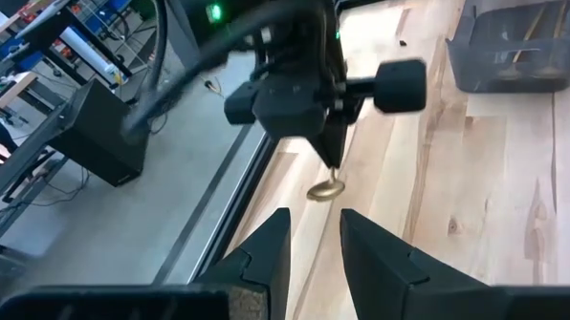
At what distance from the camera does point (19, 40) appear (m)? 2.56 m
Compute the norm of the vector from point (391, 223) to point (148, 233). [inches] 72 in
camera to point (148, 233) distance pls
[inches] 74 in
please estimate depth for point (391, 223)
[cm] 35 cm
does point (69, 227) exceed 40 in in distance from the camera yes
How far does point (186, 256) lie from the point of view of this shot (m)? 1.62 m
